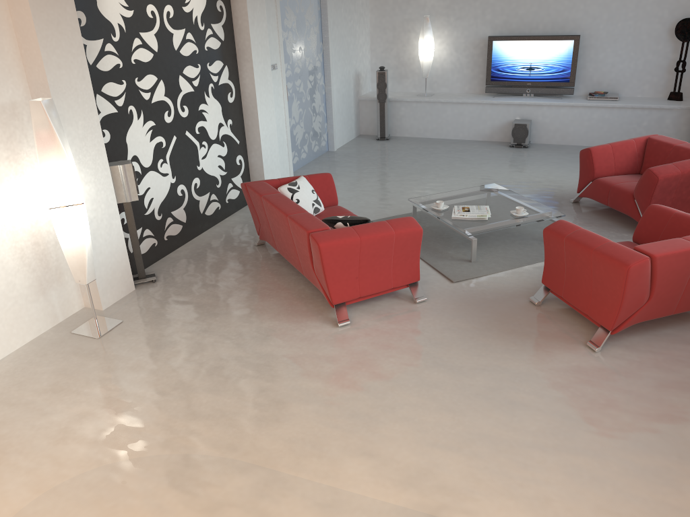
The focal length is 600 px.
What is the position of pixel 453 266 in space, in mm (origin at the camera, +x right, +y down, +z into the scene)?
(986, 77, 5450)

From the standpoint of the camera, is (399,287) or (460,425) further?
(399,287)

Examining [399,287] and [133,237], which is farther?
[133,237]

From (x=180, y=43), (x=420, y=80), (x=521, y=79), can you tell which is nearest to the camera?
(x=180, y=43)

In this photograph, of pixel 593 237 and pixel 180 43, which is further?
pixel 180 43

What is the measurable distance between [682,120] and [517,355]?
626cm

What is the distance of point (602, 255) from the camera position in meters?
4.01

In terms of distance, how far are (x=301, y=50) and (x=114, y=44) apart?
3.68 metres

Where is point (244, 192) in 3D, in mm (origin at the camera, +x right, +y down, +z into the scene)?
(-956, -634, 5710)

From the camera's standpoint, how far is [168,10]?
18.3 feet

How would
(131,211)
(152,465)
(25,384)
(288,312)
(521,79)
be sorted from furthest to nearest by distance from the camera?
(521,79)
(131,211)
(288,312)
(25,384)
(152,465)

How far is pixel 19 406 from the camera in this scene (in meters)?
3.87

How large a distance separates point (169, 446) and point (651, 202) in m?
4.86

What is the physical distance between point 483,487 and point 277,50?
604cm

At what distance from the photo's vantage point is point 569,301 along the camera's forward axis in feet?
14.8

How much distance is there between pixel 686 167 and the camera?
570cm

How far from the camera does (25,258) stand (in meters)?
4.47

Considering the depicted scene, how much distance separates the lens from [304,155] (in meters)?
8.78

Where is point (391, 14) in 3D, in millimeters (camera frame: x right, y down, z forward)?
(788, -4110, 10055)

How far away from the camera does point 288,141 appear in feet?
26.3

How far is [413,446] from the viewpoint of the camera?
338 centimetres

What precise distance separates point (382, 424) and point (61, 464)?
1836 millimetres

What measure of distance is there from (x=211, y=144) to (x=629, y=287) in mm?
4414
